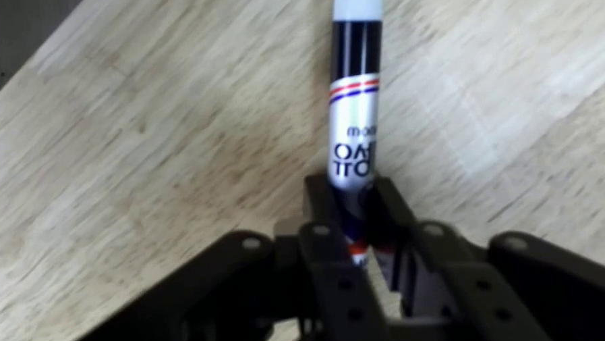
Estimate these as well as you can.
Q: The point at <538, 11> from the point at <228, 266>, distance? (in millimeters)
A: 130 millimeters or so.
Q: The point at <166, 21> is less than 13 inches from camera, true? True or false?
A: True
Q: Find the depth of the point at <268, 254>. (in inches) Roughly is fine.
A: Its depth is about 5 inches.
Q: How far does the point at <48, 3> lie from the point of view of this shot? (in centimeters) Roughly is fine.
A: 77 centimeters, roughly.
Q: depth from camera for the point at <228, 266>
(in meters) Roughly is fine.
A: It's about 0.11 meters away.
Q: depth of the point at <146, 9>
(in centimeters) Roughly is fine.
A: About 15 centimeters.
